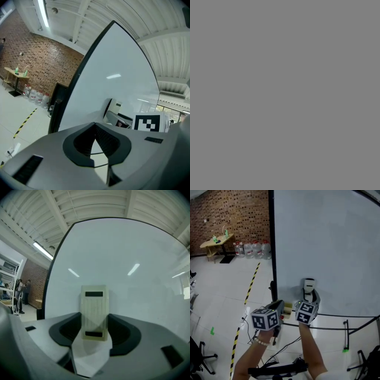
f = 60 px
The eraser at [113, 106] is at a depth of 22.4 cm.
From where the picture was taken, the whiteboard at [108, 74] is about 24.2 cm away.
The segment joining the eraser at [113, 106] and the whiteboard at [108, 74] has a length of 14.2 cm.
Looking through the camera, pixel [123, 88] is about 28.8 cm away.
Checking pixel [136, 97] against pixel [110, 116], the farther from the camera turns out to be pixel [136, 97].
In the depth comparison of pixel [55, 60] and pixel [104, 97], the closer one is pixel [104, 97].
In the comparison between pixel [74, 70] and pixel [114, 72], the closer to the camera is pixel [114, 72].
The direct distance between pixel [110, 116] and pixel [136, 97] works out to 29.4 cm.
